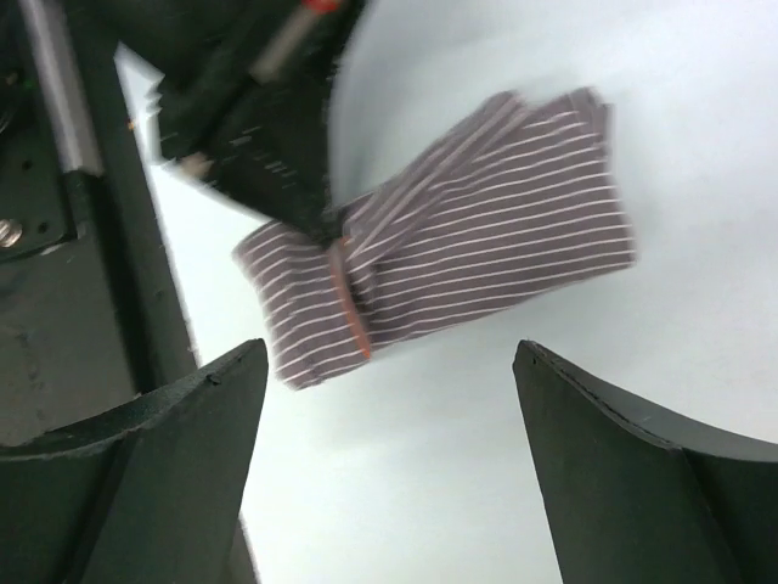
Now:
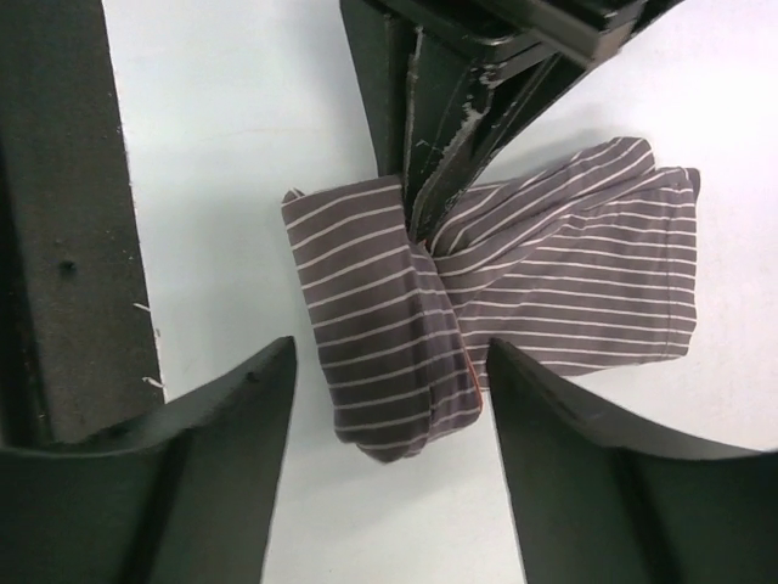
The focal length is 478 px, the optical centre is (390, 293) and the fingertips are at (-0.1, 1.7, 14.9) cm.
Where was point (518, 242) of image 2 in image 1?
[388, 222]
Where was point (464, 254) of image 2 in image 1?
[349, 244]
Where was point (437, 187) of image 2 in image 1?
[302, 214]
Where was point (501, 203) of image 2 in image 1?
[381, 197]
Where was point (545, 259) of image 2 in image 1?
[449, 220]
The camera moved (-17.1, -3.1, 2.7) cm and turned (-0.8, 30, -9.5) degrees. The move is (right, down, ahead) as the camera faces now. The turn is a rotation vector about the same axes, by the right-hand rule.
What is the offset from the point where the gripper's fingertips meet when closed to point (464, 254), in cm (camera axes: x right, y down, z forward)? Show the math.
In image 1: (349, 244)
Lens distortion: small
Without the rotation = (349, 244) rotated by (0.8, -30, 9.5) degrees = (70, 195)
Parallax in x = 70 - 464 = -394 px
Pixels from centre = 70 - 390 = -320 px
Depth = (focal length * move right - pixels from centre * move ahead) / parallax = (478 * (-17.1) - (-320) * 2.7) / (-394) = (-8173.8 - (-864)) / (-394) = -7309.8 / (-394) = 18.6 cm
Right of the camera = (x - centre x) * depth / focal length = (464 - 390) * 18.6 / 478 = 2.9 cm
Down from the camera = (y - centre y) * depth / focal length = (254 - 293) * 18.6 / 478 = -1.5 cm
Offset = (right, down, depth) - fingertips = (2.9, -1.5, 18.6) - (-0.1, 1.7, 14.9) = (3.0, -3.2, 3.7) cm
Between the fingers? no
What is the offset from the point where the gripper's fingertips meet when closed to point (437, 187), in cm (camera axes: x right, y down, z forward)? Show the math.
In image 1: (302, 214)
Lens distortion: small
Without the rotation = (302, 214) rotated by (0.8, -30, 9.5) degrees = (5, 141)
Parallax in x = 5 - 437 = -432 px
Pixels from centre = 5 - 390 = -385 px
Depth = (focal length * move right - pixels from centre * move ahead) / parallax = (478 * (-17.1) - (-385) * 2.7) / (-432) = (-8173.8 - (-1039.5)) / (-432) = -7134.3 / (-432) = 16.5 cm
Right of the camera = (x - centre x) * depth / focal length = (437 - 390) * 16.5 / 478 = 1.6 cm
Down from the camera = (y - centre y) * depth / focal length = (187 - 293) * 16.5 / 478 = -3.7 cm
Offset = (right, down, depth) - fingertips = (1.6, -3.7, 16.5) - (-0.1, 1.7, 14.9) = (1.7, -5.4, 1.6) cm
Between the fingers? no
